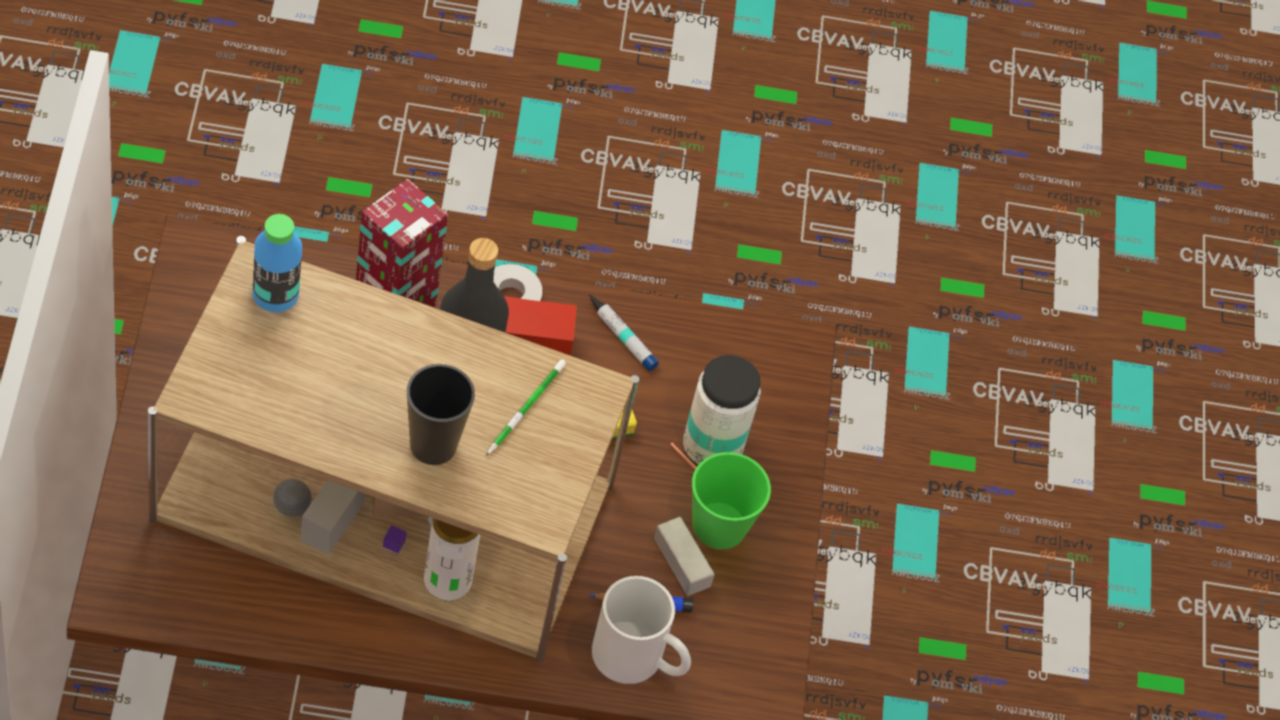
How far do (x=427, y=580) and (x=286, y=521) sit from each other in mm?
176

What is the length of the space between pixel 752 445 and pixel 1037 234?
1130 mm

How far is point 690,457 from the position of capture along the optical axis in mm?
3483

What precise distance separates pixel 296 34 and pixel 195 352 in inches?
55.07

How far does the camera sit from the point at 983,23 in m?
4.718

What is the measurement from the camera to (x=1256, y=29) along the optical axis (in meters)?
4.786

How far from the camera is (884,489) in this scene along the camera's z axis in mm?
4219

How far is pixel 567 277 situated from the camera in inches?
171.15

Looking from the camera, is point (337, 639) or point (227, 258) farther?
point (227, 258)

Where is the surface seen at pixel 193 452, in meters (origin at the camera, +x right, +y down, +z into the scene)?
(-0.501, 0.104, 3.392)

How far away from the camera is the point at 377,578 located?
10.941 ft

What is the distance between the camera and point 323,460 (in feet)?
10.369

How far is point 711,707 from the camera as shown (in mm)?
3317

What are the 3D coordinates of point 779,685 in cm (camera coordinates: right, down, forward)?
(15.4, 36.0, 334.3)

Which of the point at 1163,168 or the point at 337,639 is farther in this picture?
the point at 1163,168

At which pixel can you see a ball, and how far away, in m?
(292, 497), 3.331 m

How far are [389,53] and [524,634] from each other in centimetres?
145.0

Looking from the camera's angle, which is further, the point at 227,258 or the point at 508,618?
the point at 227,258
